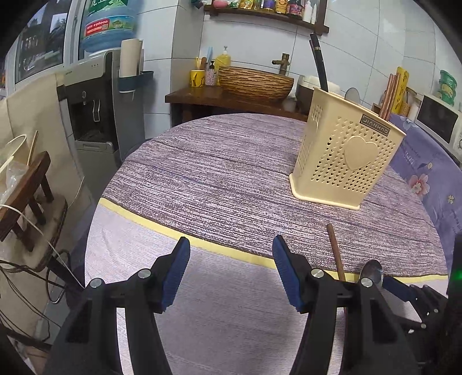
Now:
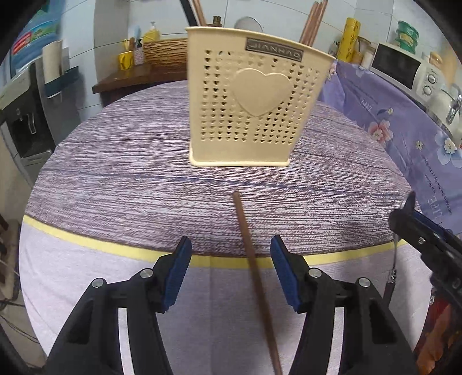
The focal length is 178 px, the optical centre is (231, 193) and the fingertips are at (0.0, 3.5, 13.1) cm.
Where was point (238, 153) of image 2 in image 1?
[329, 194]
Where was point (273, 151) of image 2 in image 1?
[352, 197]
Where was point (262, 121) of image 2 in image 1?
[353, 174]
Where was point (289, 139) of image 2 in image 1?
[365, 190]
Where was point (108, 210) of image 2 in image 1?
[226, 220]
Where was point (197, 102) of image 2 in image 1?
[320, 151]
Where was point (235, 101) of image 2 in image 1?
[343, 156]
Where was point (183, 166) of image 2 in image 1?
[288, 196]
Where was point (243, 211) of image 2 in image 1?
[335, 239]
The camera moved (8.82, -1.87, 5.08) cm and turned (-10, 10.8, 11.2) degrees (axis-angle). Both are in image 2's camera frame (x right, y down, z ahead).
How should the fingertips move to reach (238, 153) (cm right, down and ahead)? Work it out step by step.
Same point in image 1: (329, 194)
Lens distortion: too large to triangulate
Estimated depth ≈ 20.6 cm
Right of the camera ≈ 0.8 cm
Down from the camera ≈ -4.8 cm
From the fingertips = (right, down, depth) - fingertips = (0.8, -4.8, 20.6) - (0.0, 3.5, 13.1) = (0.8, -8.3, 7.5) cm
Would closing now pinch that exact spot? no
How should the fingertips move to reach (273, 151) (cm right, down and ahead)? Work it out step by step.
Same point in image 1: (352, 197)
Lens distortion: too large to triangulate
Estimated depth ≈ 21.0 cm
Right of the camera ≈ 5.1 cm
Down from the camera ≈ -5.2 cm
From the fingertips = (right, down, depth) - fingertips = (5.1, -5.2, 21.0) - (0.0, 3.5, 13.1) = (5.1, -8.7, 7.9) cm
Would closing now pinch that exact spot? no
